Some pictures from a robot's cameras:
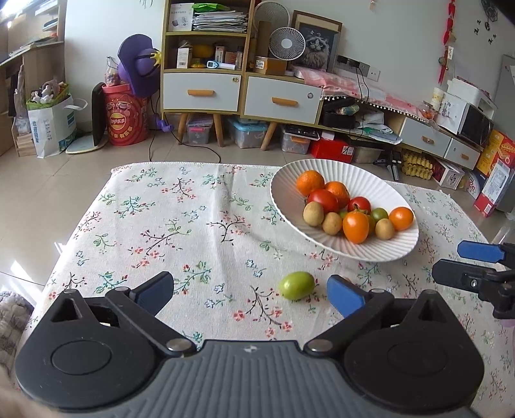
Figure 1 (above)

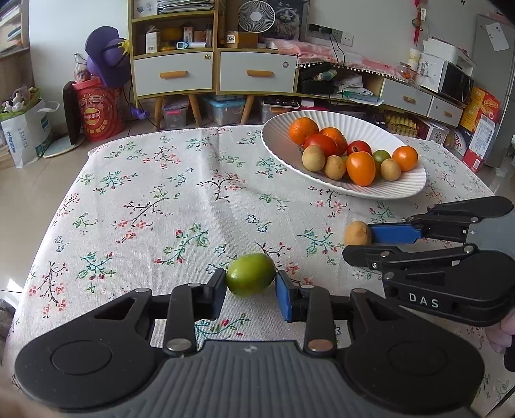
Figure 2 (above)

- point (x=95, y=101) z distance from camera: 0.894 m.
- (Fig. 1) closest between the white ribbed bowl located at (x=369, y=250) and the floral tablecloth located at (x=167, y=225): The white ribbed bowl.
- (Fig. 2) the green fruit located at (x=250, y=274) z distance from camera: 0.143 m.
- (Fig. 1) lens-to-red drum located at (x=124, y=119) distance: 1.044 m.
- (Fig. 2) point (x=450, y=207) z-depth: 0.148 m.
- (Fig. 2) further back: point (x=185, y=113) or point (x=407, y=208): Point (x=185, y=113).
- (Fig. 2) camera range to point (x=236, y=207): 0.231 m.
